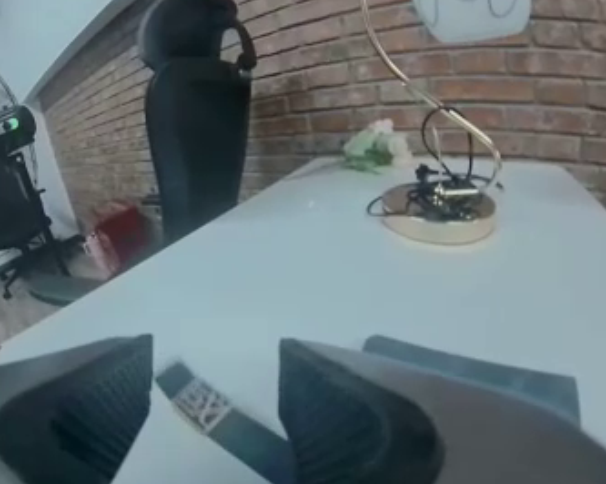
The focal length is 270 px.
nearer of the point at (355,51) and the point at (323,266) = point at (323,266)
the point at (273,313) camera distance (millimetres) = 247
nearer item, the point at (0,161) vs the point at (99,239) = point at (0,161)
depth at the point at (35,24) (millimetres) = 807
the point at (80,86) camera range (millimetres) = 1074
